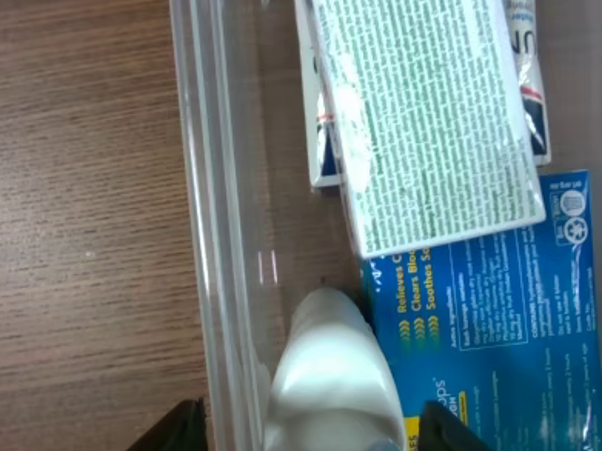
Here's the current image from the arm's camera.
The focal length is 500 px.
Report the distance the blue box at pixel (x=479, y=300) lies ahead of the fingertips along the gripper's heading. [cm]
7.3 cm.
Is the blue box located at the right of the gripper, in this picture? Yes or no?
Yes.
